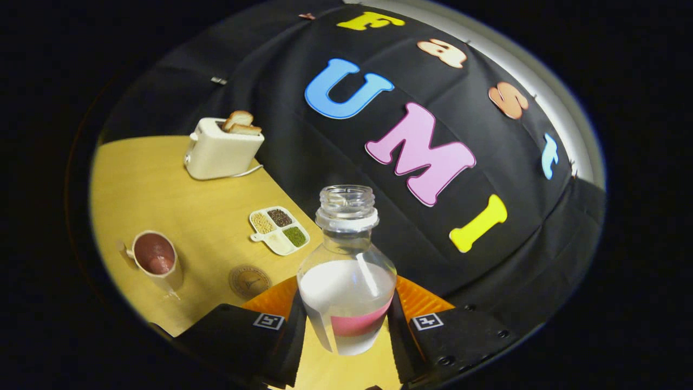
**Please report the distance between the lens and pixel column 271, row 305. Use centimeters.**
I'd estimate 8.1 centimeters.

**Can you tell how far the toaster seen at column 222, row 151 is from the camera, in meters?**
Its depth is about 0.354 meters.

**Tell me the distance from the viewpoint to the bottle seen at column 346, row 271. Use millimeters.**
It's roughly 87 millimeters from the lens.

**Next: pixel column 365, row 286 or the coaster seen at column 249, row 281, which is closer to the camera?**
I'd say pixel column 365, row 286.

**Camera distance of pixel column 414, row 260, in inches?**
Depth: 27.2 inches.

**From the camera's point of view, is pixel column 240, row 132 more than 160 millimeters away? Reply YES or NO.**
YES

